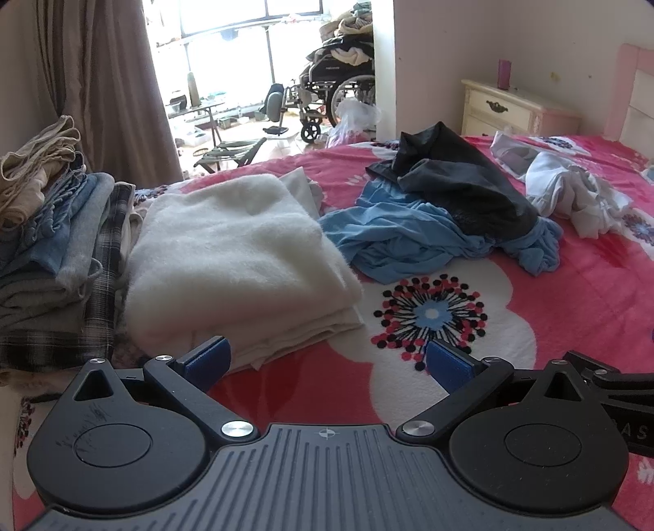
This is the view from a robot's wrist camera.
Between the point at (x=260, y=94) and the black garment @ (x=462, y=179), which is further from where the shot was taken? Answer in a sentence.
Answer:
That's the point at (x=260, y=94).
How far does the wheelchair @ (x=334, y=85) lie from the point of view of this shot, in metres? Answer in a sentence.
Answer:
Its depth is about 1.669m.
Between the folded cream fleece garment @ (x=232, y=261) and the pink flowered bedspread @ (x=572, y=310), which is at greater depth? Answer in a sentence.
Answer:
That would be the pink flowered bedspread.
In terms of depth, which comes first from the camera: the point at (x=538, y=141) or the rumpled white garment @ (x=572, y=191)? Tell me briefly.
Answer:
Going with the rumpled white garment @ (x=572, y=191).
Find out if the crumpled blue garment @ (x=413, y=237) is farther than 0.2m from the camera
(yes/no)
Answer:
yes
Tell me the distance from the viewpoint to the point at (x=498, y=327). (in metres) Answer in a sentence.
Answer:
That's 0.290m.
